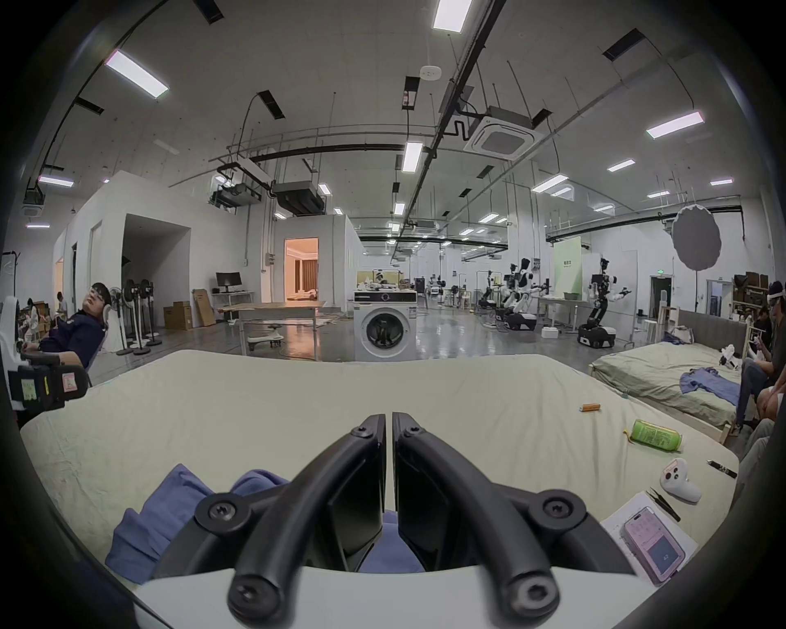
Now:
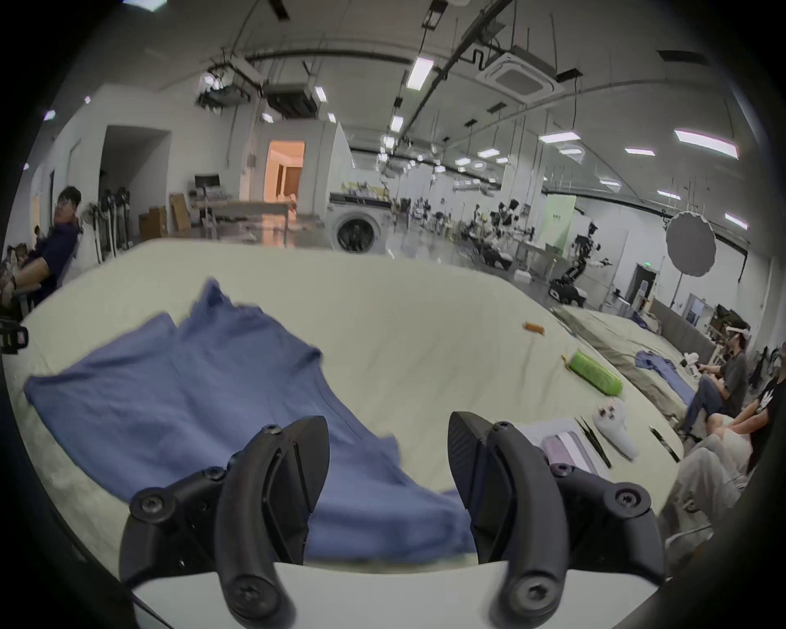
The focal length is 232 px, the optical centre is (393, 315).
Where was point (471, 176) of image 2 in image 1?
[476, 243]
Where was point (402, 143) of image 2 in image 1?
[407, 226]
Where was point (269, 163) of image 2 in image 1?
[287, 260]
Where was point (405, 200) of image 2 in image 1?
[419, 280]
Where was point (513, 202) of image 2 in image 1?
[524, 261]
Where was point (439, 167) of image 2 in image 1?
[444, 242]
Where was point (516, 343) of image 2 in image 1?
[581, 433]
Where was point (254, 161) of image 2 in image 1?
[272, 259]
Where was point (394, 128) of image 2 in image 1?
[397, 212]
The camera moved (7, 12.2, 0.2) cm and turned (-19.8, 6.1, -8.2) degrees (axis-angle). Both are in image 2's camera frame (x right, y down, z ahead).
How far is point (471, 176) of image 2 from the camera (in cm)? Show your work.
Same point in image 1: (476, 243)
Lens distortion: too large to triangulate
Estimated depth ≈ 715.4 cm
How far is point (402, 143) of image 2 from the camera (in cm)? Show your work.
Same point in image 1: (407, 226)
Lens distortion: too large to triangulate
Estimated depth ≈ 687.3 cm
